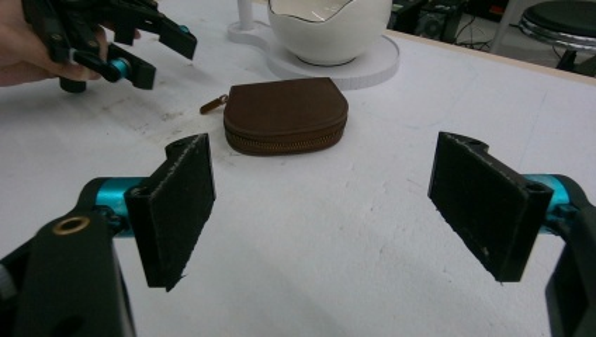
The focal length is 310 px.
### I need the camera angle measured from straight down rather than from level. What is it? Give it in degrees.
47 degrees

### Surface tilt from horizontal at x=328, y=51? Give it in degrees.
64 degrees

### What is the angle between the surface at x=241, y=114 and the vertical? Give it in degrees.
89 degrees

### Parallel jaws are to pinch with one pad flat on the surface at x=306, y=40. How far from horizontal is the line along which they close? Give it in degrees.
21 degrees

